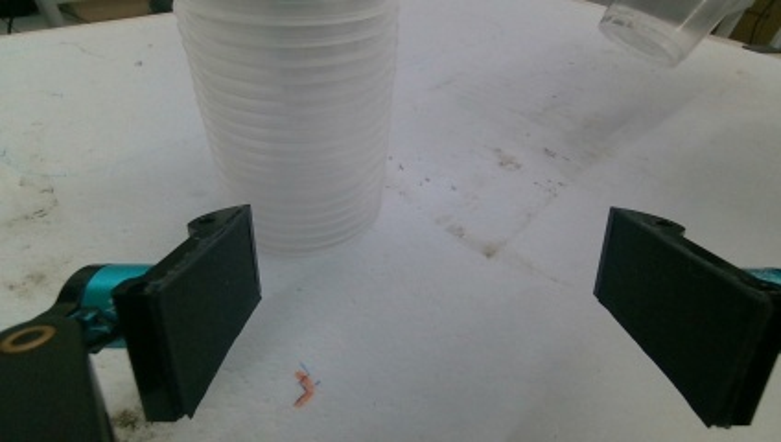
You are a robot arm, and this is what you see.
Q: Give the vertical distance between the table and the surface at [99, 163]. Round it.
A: 0 centimeters
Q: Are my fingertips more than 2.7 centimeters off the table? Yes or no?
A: yes
